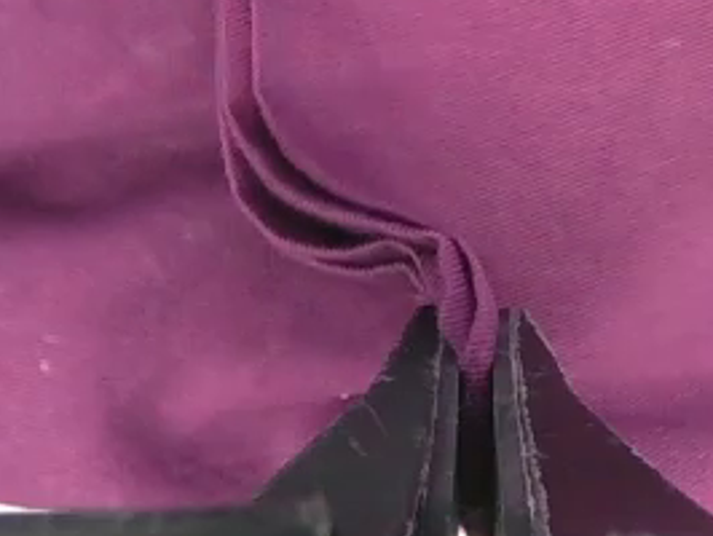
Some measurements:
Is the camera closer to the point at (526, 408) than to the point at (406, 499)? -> Nope.
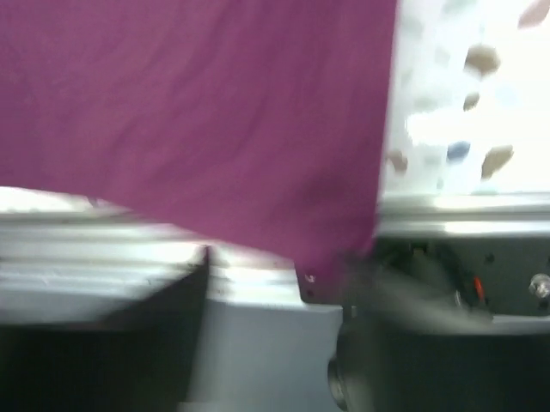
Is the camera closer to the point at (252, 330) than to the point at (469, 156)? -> Nope.
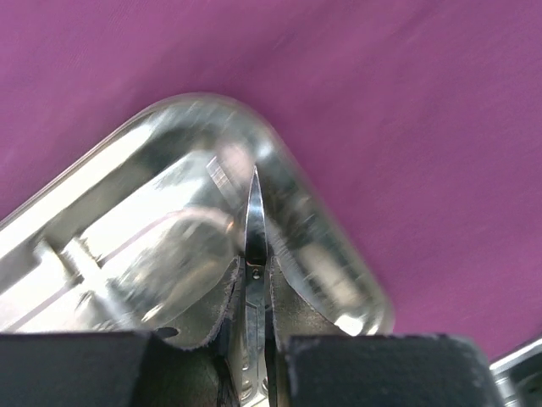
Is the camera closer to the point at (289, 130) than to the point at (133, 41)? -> Nope.
